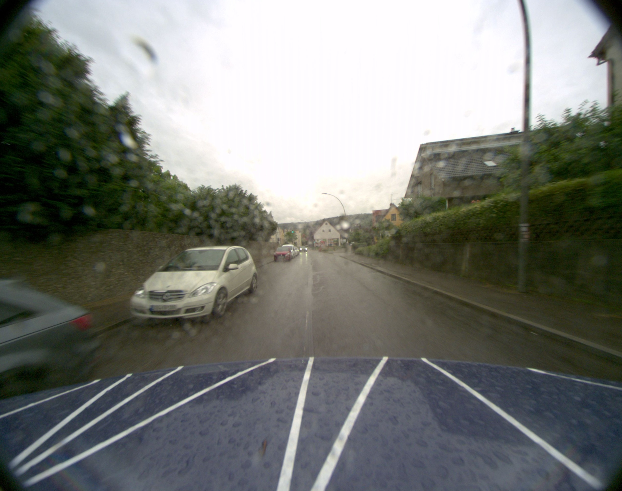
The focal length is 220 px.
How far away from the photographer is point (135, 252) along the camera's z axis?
26.0ft

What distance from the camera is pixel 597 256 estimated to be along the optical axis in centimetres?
438

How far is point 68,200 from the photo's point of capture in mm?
4471

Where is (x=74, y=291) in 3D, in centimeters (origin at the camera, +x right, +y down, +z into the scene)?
(-644, 119, 591)

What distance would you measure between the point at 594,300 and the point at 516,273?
5.77 feet

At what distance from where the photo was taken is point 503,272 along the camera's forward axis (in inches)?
256

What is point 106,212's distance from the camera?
5.47 m

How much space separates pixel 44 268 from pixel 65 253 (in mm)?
563

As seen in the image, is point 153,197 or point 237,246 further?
point 237,246

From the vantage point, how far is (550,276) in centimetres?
523

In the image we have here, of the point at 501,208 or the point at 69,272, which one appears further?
the point at 501,208

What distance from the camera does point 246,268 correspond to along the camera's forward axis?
21.9 feet

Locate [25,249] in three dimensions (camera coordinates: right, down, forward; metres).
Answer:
(-6.42, 0.03, 4.89)

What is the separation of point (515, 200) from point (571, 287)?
3075mm

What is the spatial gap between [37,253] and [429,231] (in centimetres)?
1376

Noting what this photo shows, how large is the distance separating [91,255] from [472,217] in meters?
12.5

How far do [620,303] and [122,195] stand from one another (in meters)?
10.6

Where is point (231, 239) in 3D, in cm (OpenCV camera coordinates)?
(-555, -55, 1498)

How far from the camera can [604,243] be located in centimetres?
452

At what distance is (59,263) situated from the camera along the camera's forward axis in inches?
218

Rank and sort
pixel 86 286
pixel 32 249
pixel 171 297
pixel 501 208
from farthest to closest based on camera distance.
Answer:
pixel 501 208 → pixel 86 286 → pixel 32 249 → pixel 171 297

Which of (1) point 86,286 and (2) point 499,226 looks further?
(2) point 499,226

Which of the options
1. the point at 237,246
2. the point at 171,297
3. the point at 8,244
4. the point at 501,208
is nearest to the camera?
the point at 171,297
